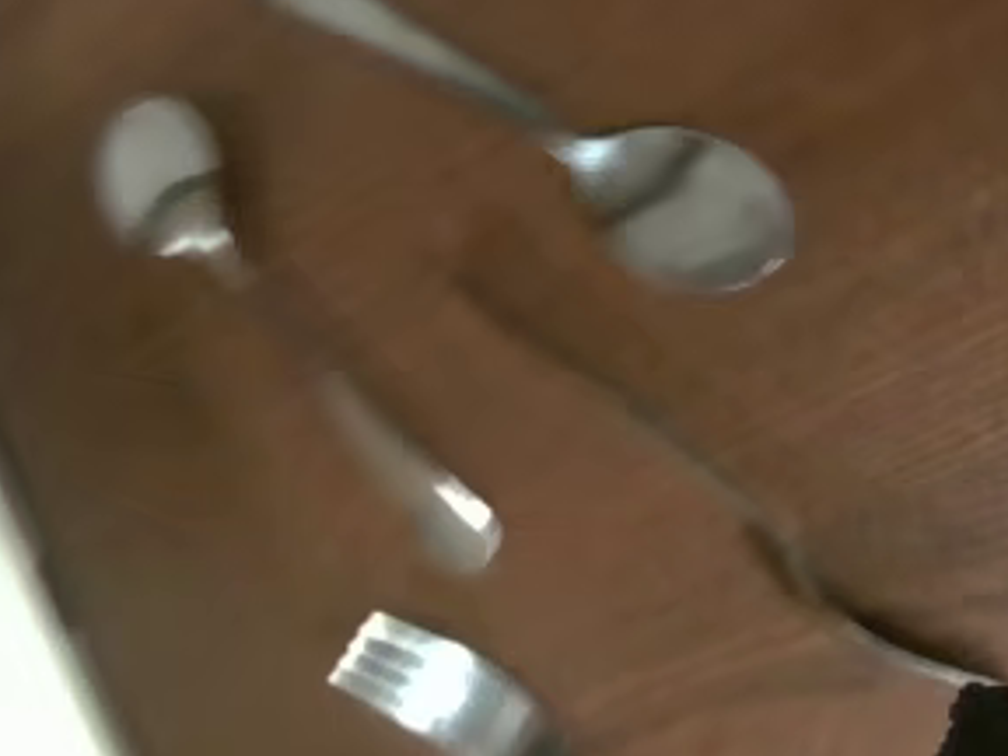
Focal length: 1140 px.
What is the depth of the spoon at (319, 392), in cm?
36.3
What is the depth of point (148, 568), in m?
0.360
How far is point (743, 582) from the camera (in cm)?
30.0
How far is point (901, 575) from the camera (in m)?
0.288
